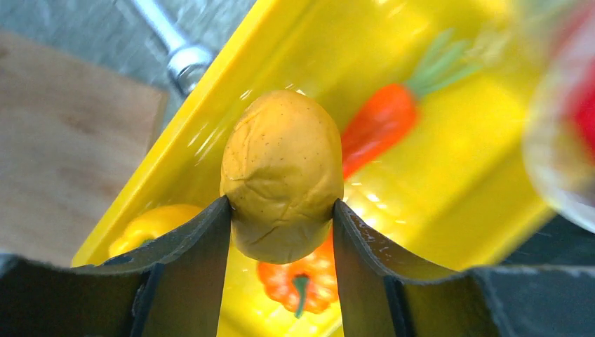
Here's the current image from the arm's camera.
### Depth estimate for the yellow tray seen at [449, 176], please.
about 10.6 inches

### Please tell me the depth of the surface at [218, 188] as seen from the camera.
about 11.4 inches

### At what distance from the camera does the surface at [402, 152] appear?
about 10.6 inches

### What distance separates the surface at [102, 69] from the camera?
about 10.8 inches

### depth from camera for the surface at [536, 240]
about 10.6 inches

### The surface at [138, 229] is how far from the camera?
about 8.8 inches

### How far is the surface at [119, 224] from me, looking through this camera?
about 9.8 inches

